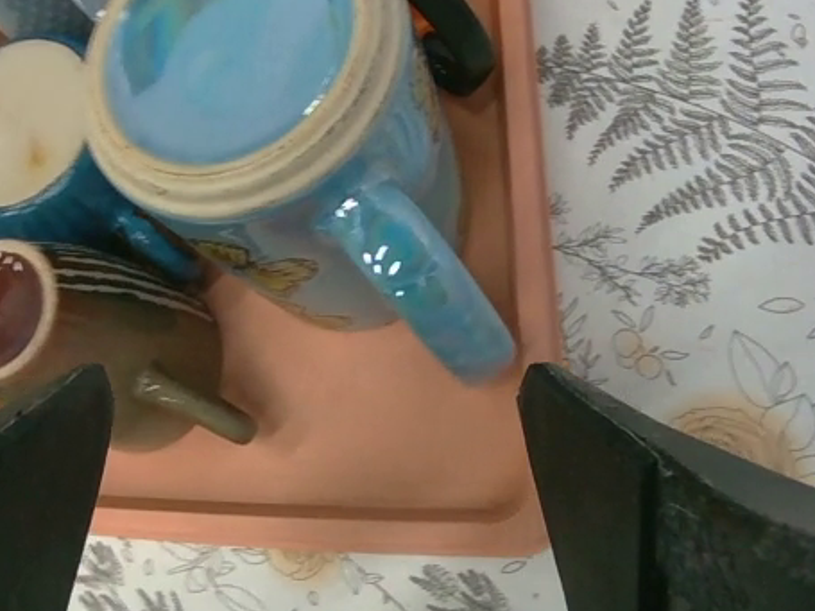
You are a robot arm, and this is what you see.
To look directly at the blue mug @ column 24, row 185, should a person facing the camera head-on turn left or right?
Right
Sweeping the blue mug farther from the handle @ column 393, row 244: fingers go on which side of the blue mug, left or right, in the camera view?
Right
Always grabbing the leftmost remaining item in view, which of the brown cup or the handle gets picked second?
The handle
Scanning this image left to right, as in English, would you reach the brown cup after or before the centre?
Before
